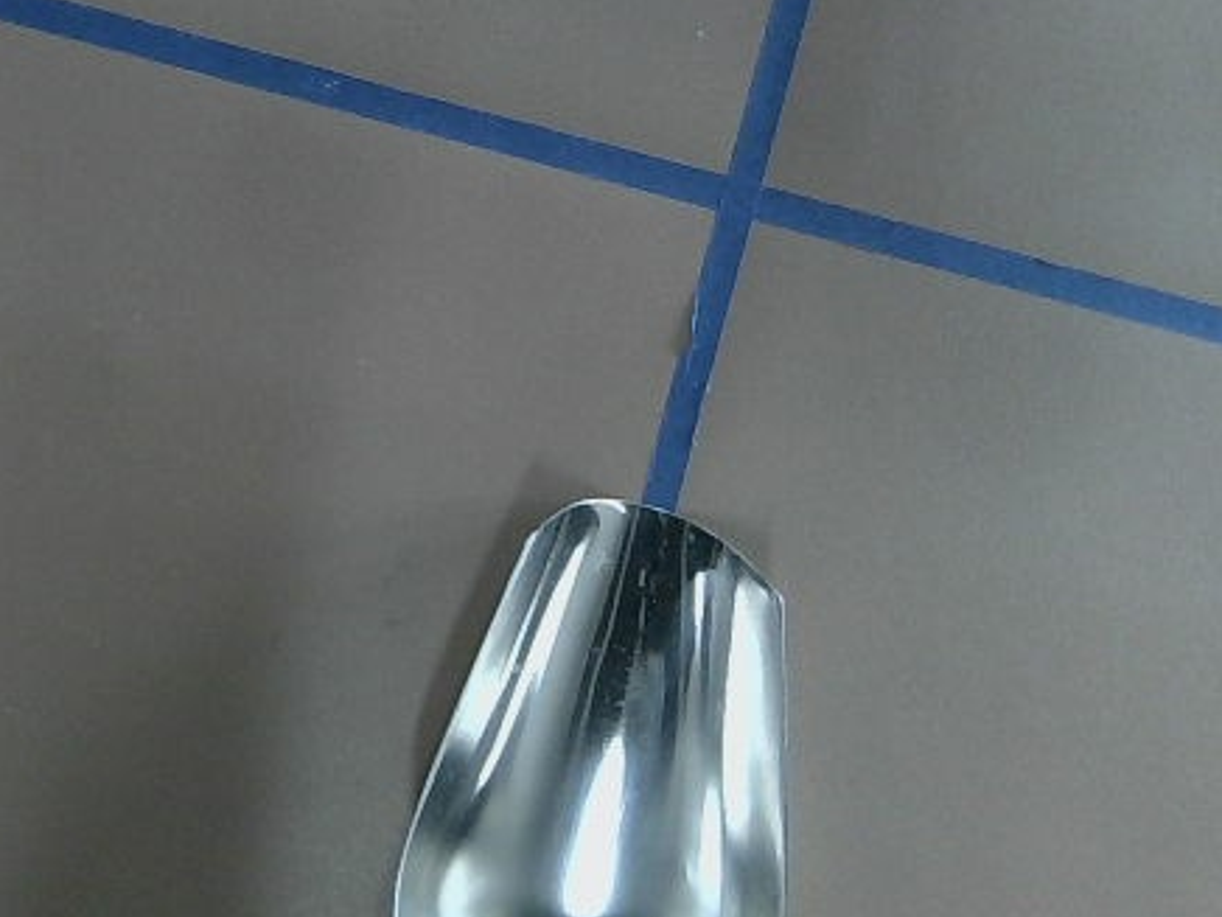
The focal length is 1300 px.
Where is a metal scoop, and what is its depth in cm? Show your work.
Location: (595, 851)
Opposite edges: (438, 752), (783, 752)
Apparent size = 783 - 438 = 345 px
Actual size ≈ 9.1 cm
Depth = focal length · actual size / apparent size = 1300 · 9.1 / 345 = 34.3 cm
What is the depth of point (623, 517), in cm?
35.0
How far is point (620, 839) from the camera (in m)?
0.332
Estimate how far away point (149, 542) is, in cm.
35.6
